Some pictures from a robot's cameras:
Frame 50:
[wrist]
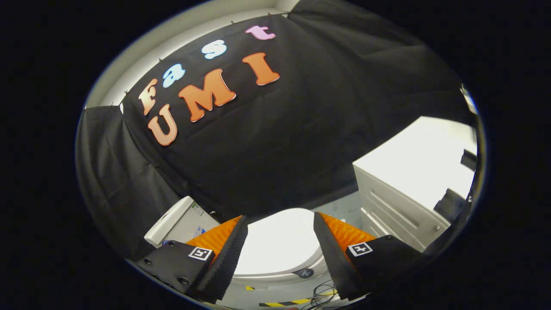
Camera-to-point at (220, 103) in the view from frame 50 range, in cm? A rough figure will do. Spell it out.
eighty-two centimetres

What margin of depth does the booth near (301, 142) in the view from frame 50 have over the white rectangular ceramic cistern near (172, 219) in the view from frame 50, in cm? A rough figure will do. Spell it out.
fifty-nine centimetres

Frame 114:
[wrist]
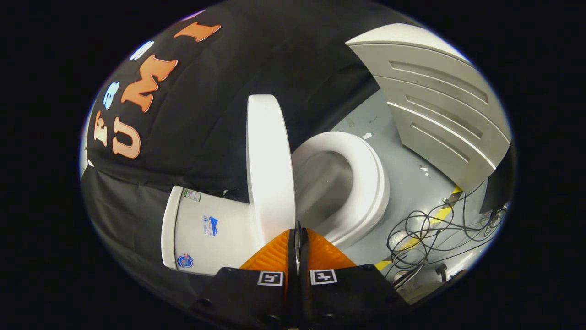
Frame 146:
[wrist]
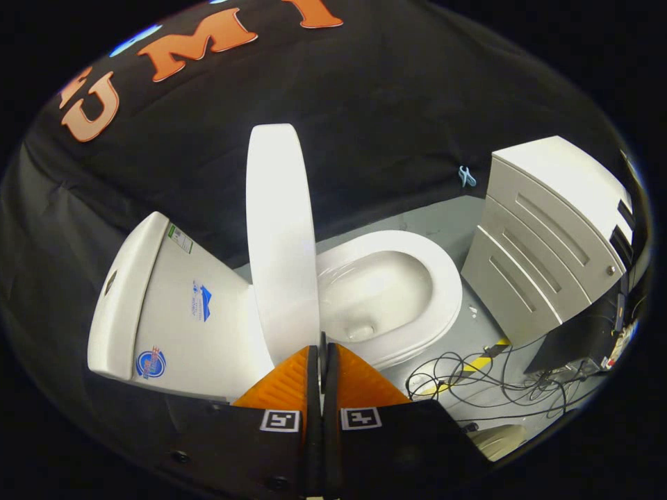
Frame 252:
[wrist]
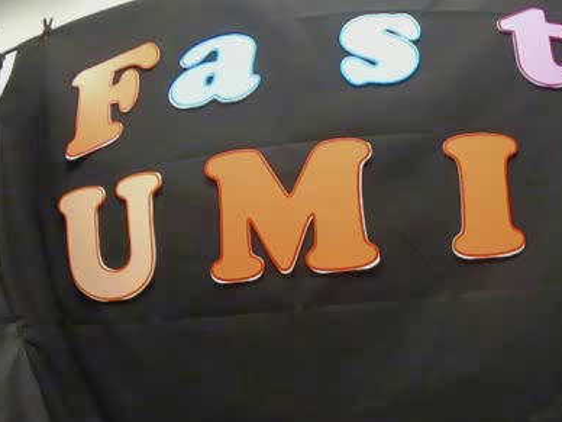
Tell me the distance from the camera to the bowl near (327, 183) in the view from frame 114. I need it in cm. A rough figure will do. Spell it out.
fifty-one centimetres

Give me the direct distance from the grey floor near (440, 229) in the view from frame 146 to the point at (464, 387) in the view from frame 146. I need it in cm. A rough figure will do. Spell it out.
seventy-nine centimetres

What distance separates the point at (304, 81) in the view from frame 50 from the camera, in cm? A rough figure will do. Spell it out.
eighty-three centimetres

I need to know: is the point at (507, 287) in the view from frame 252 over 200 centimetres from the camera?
no

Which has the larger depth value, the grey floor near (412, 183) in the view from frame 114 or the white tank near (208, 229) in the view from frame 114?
the grey floor

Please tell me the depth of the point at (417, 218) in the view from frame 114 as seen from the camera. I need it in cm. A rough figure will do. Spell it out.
forty-four centimetres

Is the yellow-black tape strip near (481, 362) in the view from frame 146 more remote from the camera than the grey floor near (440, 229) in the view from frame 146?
no

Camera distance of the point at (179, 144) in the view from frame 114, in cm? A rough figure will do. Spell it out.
seventy centimetres

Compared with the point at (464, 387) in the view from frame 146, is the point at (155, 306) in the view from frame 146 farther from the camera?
no

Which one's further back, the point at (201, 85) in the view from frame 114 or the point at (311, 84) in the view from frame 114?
the point at (311, 84) in the view from frame 114

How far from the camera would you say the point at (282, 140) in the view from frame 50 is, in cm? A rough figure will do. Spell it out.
ninety-five centimetres

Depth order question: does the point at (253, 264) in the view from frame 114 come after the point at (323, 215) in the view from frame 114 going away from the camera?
no

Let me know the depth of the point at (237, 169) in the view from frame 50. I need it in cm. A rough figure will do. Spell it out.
one hundred one centimetres

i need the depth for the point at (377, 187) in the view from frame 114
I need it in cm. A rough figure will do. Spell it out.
twenty-five centimetres

